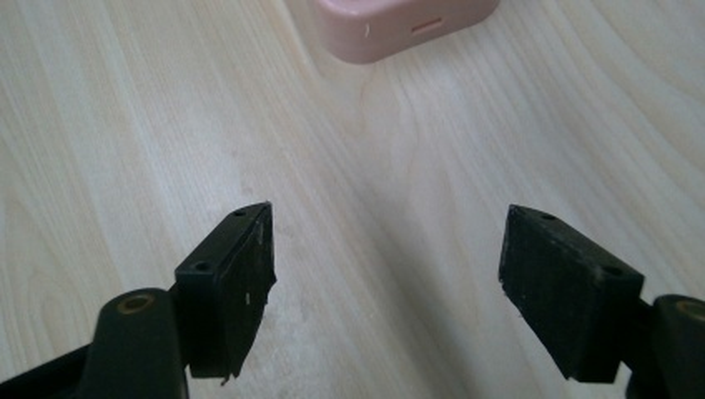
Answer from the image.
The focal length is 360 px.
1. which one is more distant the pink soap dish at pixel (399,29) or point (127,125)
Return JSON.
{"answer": "point (127,125)"}
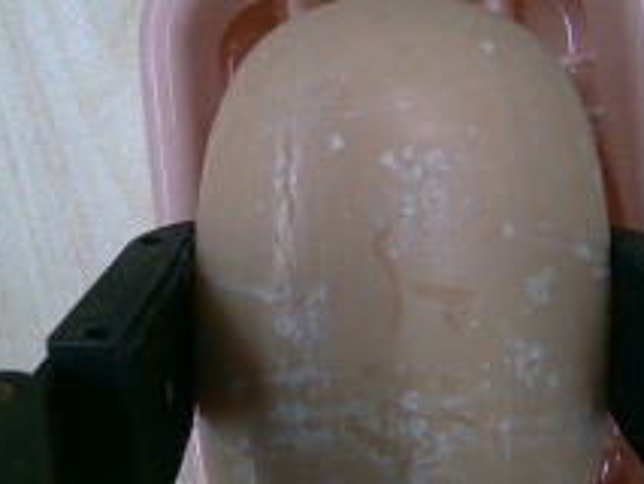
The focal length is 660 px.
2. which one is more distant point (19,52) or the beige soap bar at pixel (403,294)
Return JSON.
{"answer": "point (19,52)"}
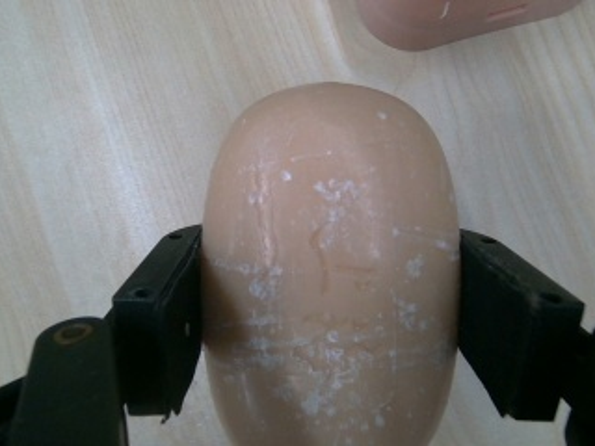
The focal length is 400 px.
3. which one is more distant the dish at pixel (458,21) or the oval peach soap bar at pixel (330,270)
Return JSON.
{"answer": "dish"}
